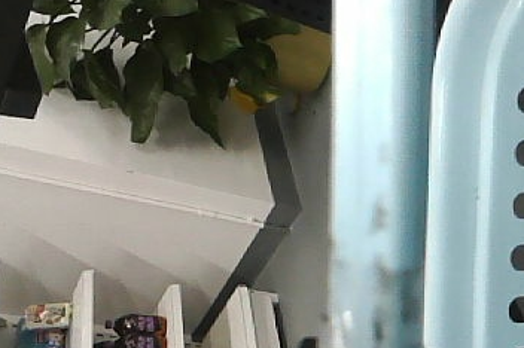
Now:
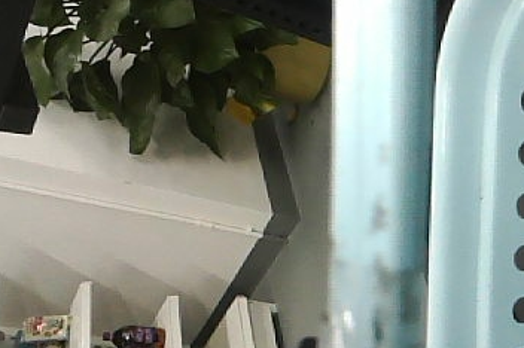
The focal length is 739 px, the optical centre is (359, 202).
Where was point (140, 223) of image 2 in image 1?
[142, 212]
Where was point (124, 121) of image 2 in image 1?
[126, 109]
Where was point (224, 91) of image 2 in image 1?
[226, 80]
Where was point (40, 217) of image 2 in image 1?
[42, 205]
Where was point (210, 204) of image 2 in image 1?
[212, 193]
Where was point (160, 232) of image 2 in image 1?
[161, 221]
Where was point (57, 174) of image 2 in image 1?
[59, 162]
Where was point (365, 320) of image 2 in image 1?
moved
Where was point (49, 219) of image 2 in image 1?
[51, 207]
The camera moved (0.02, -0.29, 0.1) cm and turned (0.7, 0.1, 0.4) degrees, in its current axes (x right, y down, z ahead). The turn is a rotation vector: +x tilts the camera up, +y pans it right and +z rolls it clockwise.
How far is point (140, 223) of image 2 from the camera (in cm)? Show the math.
Same point in image 1: (142, 212)
Lens distortion: small
Without the rotation = (142, 212) rotated by (-0.7, -0.1, -0.4) degrees = (141, 223)
Shift in x = 141 − 140 = 1 px, too small to triangulate
Depth ≈ 247.5 cm
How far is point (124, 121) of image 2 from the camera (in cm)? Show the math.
Same point in image 1: (126, 109)
Lens distortion: small
Without the rotation = (126, 109) rotated by (-0.7, -0.1, -0.4) degrees = (124, 120)
Shift in y = 120 − 121 = -1 px, too small to triangulate
Depth ≈ 244.7 cm
